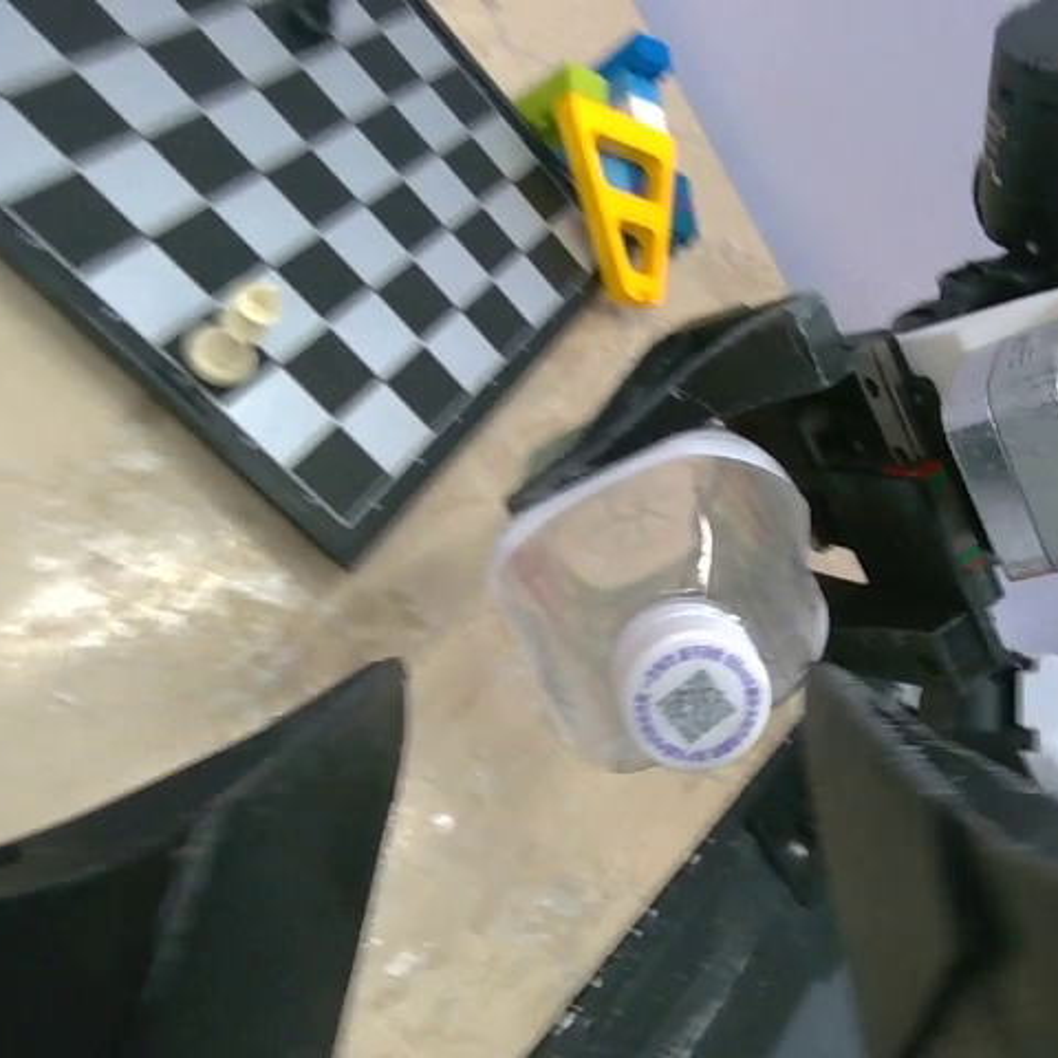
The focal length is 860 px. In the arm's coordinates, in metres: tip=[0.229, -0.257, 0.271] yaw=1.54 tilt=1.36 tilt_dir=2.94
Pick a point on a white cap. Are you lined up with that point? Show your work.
White cap: at (691, 677)
Going straight down, the gripper lands at: (204, 827)
Gap right in the image ≈ 0.020 m
Gap up in the image ≈ 0.004 m
Image right, in the arm's axes = (cos(yaw), sin(yaw)) = (cos(1.54), sin(1.54)) = (0.031, 1.000)
Image up, in the arm's axes = (-sin(yaw), cos(yaw)) = (-1.000, 0.031)
Move = gap right × image right + gap up × image up = 0.020 × (0.031, 1.000) + 0.004 × (-1.000, 0.031) = (-0.003, 0.020) m
Goal = tip + move = (0.229, -0.257) + (-0.003, 0.020) = (0.226, -0.237) m
Length of the move = √((-0.003)² + 0.020²) = 0.02022 m
Lined up (within 0.02 m)? 0.02022 ≥ 0.02, so no
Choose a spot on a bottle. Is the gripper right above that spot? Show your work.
Bottle: at (631, 666)
Going straight down, the gripper lands at: (204, 827)
Gap right in the image ≈ 0.011 m
Gap up in the image ≈ 0.005 m
Image right, in the arm's axes = (cos(yaw), sin(yaw)) = (cos(1.54), sin(1.54)) = (0.031, 1.000)
Image up, in the arm's axes = (-sin(yaw), cos(yaw)) = (-1.000, 0.031)
Move = gap right × image right + gap up × image up = 0.011 × (0.031, 1.000) + 0.005 × (-1.000, 0.031) = (-0.005, 0.011) m
Goal = tip + move = (0.229, -0.257) + (-0.005, 0.011) = (0.224, -0.246) m
Length of the move = √((-0.005)² + 0.011²) = 0.012 m
Lined up (within 0.02 m)? 0.012 < 0.02, so yes
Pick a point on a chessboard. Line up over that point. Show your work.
Chessboard: at (157, 155)
Going straight down, the gripper lands at: (204, 827)
Gap right in the image ≈ -0.086 m
Gap up in the image ≈ 0.272 m
Image right, in the arm's axes = (cos(yaw), sin(yaw)) = (cos(1.54), sin(1.54)) = (0.031, 1.000)
Image up, in the arm's axes = (-sin(yaw), cos(yaw)) = (-1.000, 0.031)
Move = gap right × image right + gap up × image up = -0.086 × (0.031, 1.000) + 0.272 × (-1.000, 0.031) = (-0.275, -0.078) m
Goal = tip + move = (0.229, -0.257) + (-0.275, -0.078) = (-0.046, -0.335) m
Length of the move = √((-0.275)² + (-0.078)²) = 0.286 m
Already lined up (within 0.02 m)? 0.286 ≥ 0.02, so no
